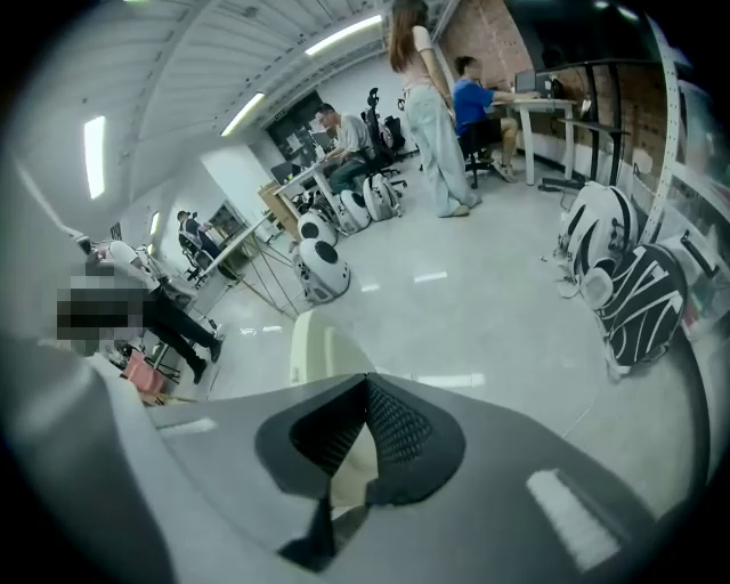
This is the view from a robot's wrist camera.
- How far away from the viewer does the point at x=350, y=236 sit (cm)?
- ~172.2 centimetres.
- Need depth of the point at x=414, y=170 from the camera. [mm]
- ~2541 millimetres.
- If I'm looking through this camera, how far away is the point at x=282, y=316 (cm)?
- ~133.8 centimetres.
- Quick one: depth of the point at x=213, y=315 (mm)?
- ~2404 millimetres.
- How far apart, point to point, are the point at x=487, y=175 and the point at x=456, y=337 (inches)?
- ~74.5 inches.
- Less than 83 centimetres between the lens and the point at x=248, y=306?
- No.
